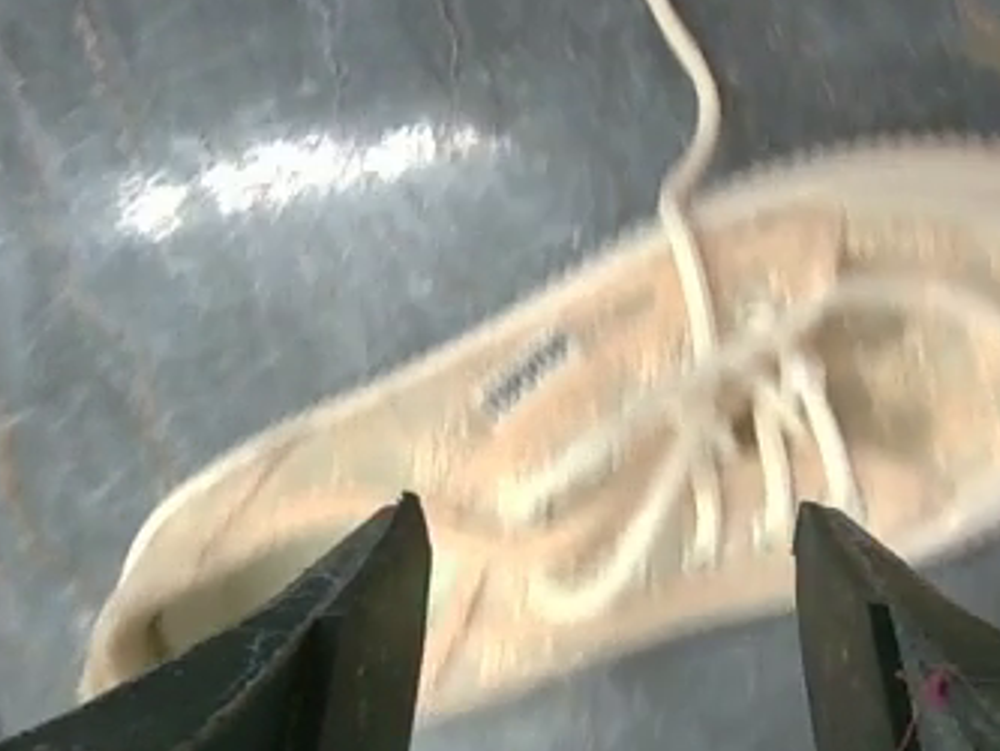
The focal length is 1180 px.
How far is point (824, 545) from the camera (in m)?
0.133
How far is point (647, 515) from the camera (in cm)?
23.6
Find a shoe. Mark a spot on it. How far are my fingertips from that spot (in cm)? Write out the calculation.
Where the fingertips would meet: at (610, 542), depth ≈ 14.9 cm
Shoe: at (947, 316), depth ≈ 25.4 cm
Ahead = object depth - fingertip depth = 25.4 - 14.9 = 10.5 cm
Right of the fingertips ≈ 7.1 cm
Down from the fingertips ≈ -3.4 cm
Total distance = √(ahead² + right² + down²) = √(10.5² + 7.1² + (-3.4)²) = 13.1 cm
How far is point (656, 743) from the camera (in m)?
0.303
